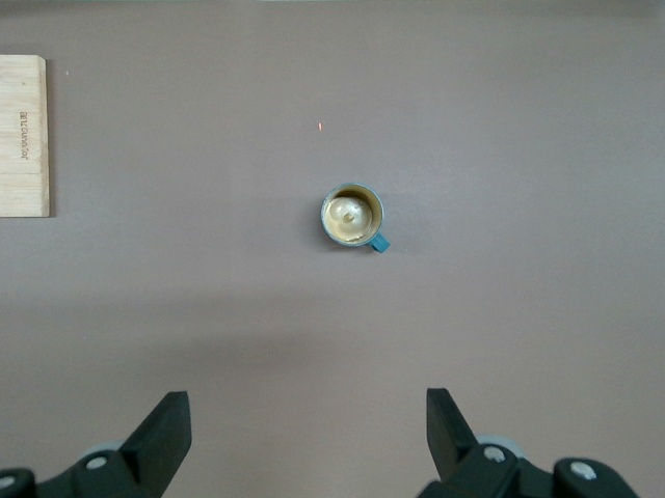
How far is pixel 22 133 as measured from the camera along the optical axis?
1.963 ft

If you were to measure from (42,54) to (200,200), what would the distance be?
1.076 feet

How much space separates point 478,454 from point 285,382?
55.9 cm

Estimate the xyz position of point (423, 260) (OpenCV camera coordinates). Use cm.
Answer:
(13.7, 1.6, 62.5)

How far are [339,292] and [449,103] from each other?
33.8 centimetres

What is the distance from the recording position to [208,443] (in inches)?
24.88

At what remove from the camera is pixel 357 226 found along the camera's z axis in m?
0.622

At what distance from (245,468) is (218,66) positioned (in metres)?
0.630

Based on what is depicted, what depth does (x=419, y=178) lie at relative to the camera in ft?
2.037

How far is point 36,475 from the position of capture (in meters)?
0.631

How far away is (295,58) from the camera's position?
0.613 meters

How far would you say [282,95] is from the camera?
61.5 cm

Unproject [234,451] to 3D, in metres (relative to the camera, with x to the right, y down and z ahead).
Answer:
(-0.160, 0.319, 0.633)

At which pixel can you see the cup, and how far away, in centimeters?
[352,215], 62.0 centimeters

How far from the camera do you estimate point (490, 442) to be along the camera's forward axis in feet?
2.084
